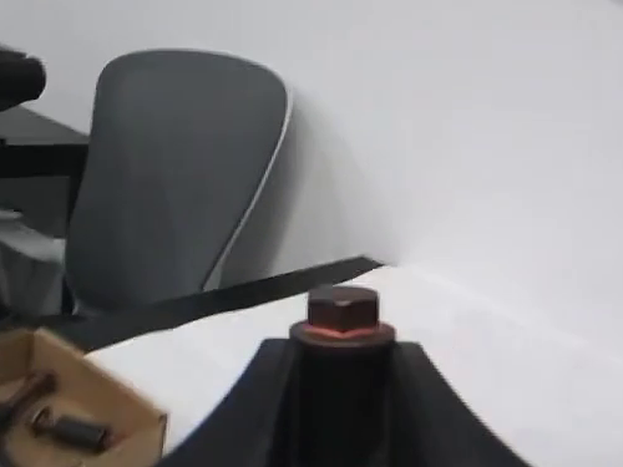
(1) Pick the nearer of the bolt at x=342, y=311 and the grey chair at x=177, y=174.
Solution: The bolt.
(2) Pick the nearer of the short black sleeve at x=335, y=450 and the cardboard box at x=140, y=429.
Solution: The short black sleeve.
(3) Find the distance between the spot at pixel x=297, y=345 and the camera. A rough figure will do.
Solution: 11 centimetres.
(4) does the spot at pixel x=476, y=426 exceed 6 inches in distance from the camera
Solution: No.
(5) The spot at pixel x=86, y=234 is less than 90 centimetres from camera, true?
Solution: No.
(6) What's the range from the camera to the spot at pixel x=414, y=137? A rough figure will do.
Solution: 84 centimetres.
